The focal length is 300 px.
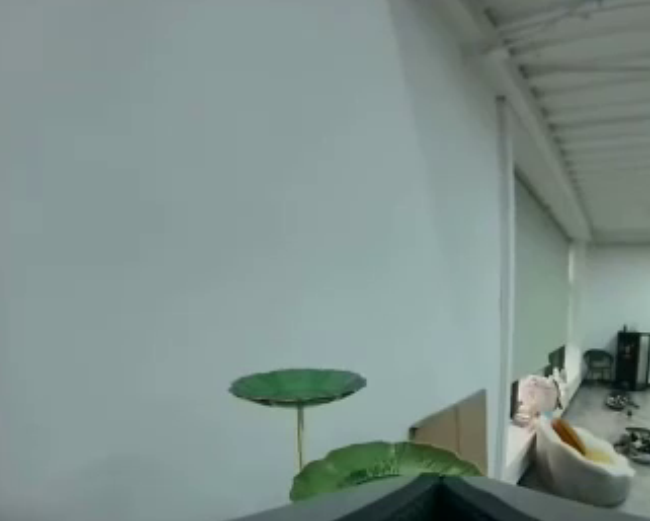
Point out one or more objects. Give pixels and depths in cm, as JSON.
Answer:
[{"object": "bowl", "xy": [381, 467], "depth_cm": 32.0}]

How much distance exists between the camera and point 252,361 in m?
0.62

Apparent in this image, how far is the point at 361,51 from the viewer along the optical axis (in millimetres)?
886

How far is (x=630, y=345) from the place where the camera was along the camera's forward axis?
3.05 meters

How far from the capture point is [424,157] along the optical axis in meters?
1.06

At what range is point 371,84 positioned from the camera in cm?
90.6

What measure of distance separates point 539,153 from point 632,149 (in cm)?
98.6

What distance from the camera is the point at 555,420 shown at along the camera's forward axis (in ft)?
5.39

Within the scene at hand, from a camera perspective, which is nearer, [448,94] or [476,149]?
[448,94]

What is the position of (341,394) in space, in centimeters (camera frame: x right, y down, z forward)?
(1.3, 15.6, 34.3)

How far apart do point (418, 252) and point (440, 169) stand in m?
0.37

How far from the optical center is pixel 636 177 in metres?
2.14

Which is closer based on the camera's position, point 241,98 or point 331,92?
point 241,98

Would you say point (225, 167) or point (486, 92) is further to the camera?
point (486, 92)

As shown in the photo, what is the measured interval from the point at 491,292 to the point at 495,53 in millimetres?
1278

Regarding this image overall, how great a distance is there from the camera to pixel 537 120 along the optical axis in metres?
1.78

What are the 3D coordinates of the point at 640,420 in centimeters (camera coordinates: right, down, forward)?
(354.1, 176.1, 191.1)

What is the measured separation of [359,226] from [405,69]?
2.122 ft
